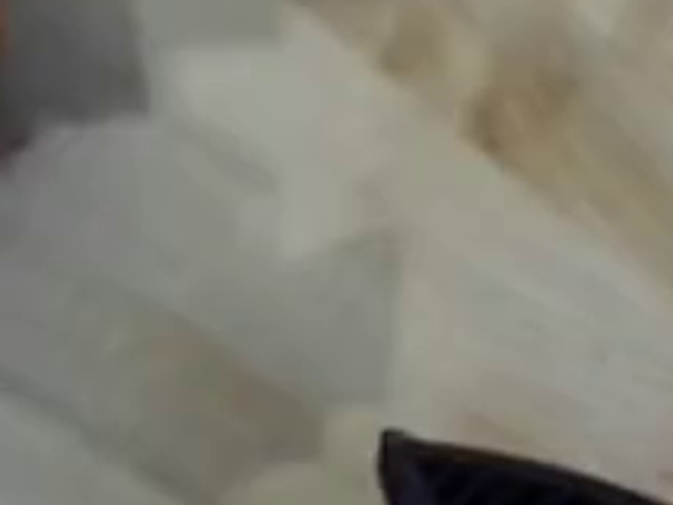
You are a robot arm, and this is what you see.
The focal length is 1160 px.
[request] Quick one: depth of the point at (315,154)? Roughly is fine.
[reply] 13 inches
[request] Depth check: is the point at (71,90) in front of the point at (601,319) from the camera's point of view?
[reply] yes
[request] Depth estimate for the point at (569,185), please. Roughly is fine.
[reply] 15 inches
[request] Say the depth of the point at (39,478). Roughly is fine.
[reply] 13 inches
